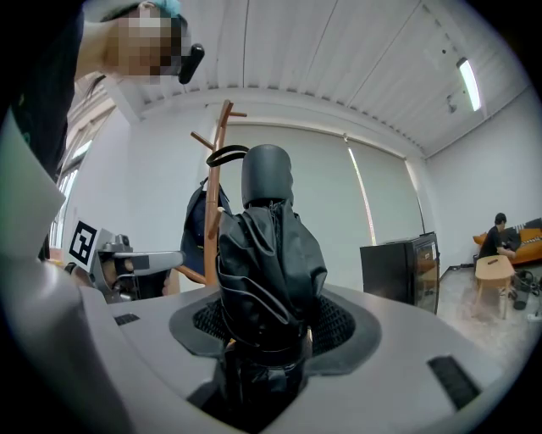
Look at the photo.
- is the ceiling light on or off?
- The ceiling light is on.
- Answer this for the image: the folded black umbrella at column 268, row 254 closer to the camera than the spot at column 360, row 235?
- Yes
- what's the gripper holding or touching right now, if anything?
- It looks to be holding or touching a bundled black item with a smooth rounded handle on top.
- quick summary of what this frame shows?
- A fisheye view of a white-walled room with a black folded item upright at the gripper, a wooden coat rack behind it, a person leaning in at top left and another person near a wooden stool on the right.
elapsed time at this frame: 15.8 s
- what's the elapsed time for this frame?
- 15.8 s
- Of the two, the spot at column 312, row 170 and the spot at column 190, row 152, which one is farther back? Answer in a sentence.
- Between the spot at column 312, row 170 and the spot at column 190, row 152, the one lying at greater depth is the spot at column 312, row 170.
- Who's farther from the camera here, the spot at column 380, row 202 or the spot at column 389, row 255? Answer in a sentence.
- Between the spot at column 389, row 255 and the spot at column 380, row 202, the one that lies farther from the camera is the spot at column 380, row 202.
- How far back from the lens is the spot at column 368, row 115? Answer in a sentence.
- The camera sees the spot at column 368, row 115 at a depth of 5.0 feet.
